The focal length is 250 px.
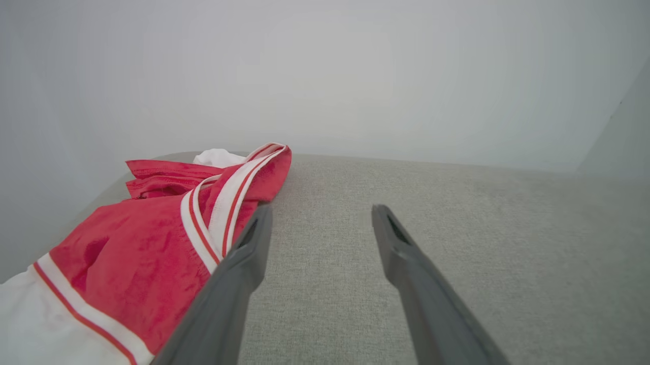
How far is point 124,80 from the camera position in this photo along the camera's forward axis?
1.686 ft

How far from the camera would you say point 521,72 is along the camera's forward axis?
523 mm

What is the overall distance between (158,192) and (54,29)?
1.619ft

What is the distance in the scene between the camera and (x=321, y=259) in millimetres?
248

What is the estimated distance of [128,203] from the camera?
0.24m

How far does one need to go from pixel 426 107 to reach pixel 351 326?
0.49 meters

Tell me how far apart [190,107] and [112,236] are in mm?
404

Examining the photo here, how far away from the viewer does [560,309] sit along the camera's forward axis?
0.21 m

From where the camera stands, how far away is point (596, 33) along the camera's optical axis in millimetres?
483

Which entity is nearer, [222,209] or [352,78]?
[222,209]

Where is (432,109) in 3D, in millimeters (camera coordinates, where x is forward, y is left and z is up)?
(560, -245, 145)

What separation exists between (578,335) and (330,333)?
0.21 meters

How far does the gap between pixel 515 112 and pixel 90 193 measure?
3.624ft

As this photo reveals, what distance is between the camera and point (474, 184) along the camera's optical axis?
372mm

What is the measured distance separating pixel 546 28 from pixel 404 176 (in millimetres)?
448

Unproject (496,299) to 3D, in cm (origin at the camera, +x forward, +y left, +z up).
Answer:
(21.8, -15.4, -11.2)

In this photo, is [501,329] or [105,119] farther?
[105,119]

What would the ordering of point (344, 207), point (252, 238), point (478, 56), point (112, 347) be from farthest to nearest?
point (478, 56)
point (344, 207)
point (112, 347)
point (252, 238)

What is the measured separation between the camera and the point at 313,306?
209 millimetres

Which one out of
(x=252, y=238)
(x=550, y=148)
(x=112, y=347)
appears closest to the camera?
(x=252, y=238)

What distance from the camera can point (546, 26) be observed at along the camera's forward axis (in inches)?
18.78

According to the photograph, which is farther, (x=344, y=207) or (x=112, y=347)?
(x=344, y=207)

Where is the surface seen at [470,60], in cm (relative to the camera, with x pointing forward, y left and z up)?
(50.7, -30.2, 23.5)
